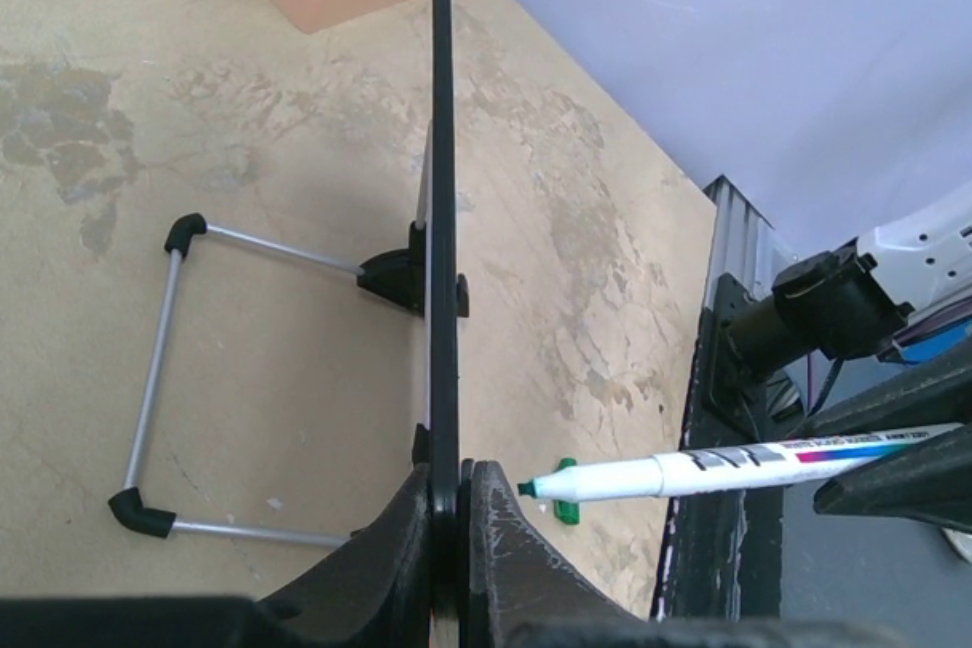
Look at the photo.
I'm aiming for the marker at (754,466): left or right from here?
In this image, the marker at (754,466) sits on the gripper's right.

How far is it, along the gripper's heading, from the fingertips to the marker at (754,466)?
Along the tool axis, the marker at (754,466) sits beyond the tool tip by 8mm.

